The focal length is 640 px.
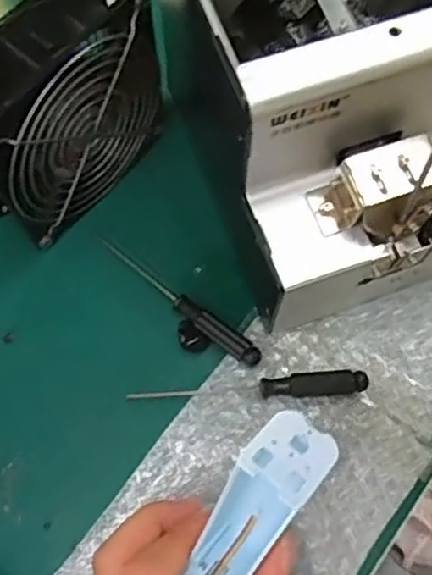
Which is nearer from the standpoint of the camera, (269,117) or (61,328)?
(269,117)

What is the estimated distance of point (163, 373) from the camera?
37.1 centimetres

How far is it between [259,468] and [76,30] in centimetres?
22.5

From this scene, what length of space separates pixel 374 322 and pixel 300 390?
63 millimetres

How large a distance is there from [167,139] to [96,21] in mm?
118

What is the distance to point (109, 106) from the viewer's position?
0.356m

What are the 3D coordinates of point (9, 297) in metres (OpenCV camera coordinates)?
(-0.126, 0.006, 0.390)

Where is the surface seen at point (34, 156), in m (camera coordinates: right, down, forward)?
(-0.092, -0.066, 0.329)

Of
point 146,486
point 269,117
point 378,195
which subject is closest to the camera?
point 269,117

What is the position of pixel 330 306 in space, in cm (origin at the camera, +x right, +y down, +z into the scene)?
(6.8, 1.2, 38.0)

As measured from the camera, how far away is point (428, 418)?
36.0 centimetres

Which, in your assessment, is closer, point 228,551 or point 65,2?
point 228,551

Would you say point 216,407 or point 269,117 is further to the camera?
point 216,407

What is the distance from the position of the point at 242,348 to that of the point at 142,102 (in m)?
0.153

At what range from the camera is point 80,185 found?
0.376 m

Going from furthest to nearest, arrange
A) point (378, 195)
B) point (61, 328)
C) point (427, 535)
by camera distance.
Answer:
point (427, 535), point (61, 328), point (378, 195)

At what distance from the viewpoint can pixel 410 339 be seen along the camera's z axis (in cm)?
37.1

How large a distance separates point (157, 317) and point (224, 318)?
0.132ft

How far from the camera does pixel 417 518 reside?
3.228ft

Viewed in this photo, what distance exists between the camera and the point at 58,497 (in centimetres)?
34.7

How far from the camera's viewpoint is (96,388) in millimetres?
370

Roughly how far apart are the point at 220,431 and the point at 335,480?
0.223 feet

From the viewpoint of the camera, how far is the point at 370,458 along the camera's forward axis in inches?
13.76
